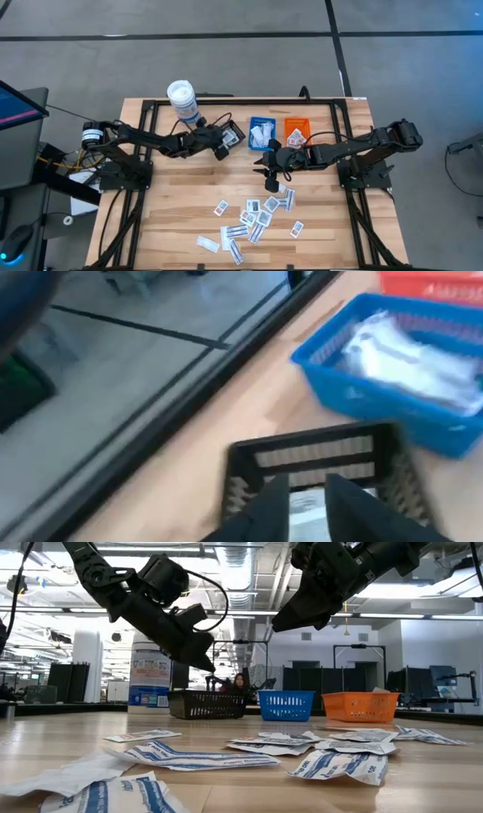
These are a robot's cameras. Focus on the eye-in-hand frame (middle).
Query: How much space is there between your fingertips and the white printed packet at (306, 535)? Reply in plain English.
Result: From the end effector fingertips to the white printed packet at (306, 535) it is 9.0 cm.
